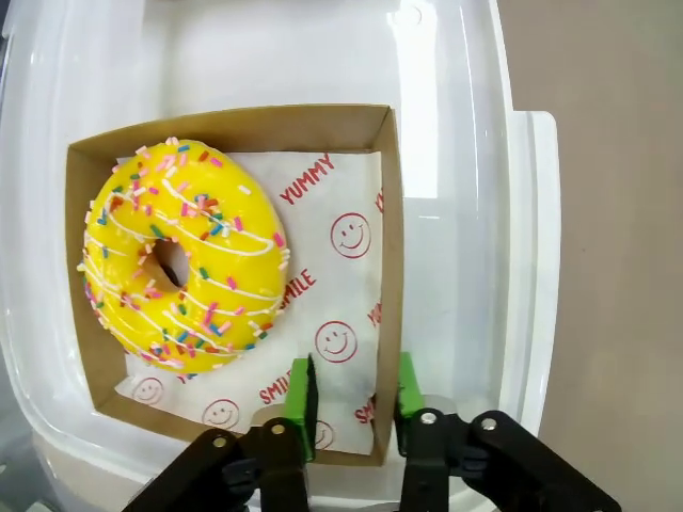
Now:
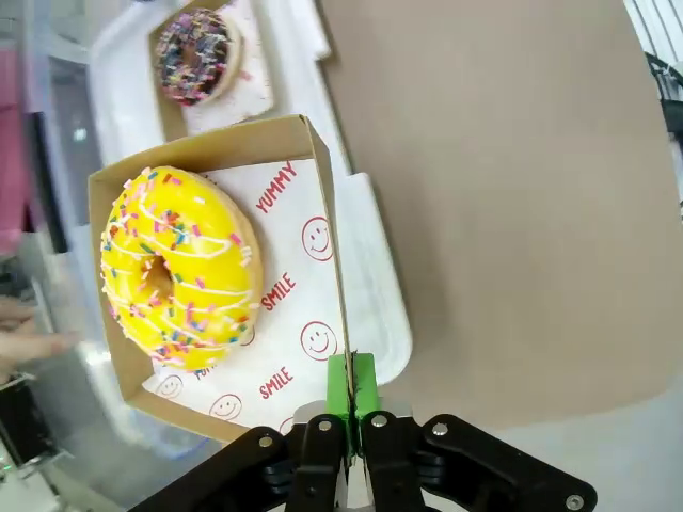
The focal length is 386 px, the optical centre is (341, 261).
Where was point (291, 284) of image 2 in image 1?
moved
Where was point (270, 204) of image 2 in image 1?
moved
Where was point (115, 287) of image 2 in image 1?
moved
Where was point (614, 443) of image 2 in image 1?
out of view
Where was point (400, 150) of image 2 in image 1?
[579, 106]
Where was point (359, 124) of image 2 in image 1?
[515, 34]
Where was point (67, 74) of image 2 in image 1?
out of view
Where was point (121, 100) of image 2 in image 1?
out of view
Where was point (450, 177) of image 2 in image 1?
[642, 181]
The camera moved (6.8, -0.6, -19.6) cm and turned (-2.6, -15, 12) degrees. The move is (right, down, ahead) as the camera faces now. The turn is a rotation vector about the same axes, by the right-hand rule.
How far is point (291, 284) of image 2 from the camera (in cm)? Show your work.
Match in image 1: it moved, so can't triangulate
Depth by eye ≈ 17.3 cm
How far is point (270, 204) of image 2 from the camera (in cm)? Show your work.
Match in image 1: it moved, so can't triangulate
Depth by eye ≈ 17.3 cm
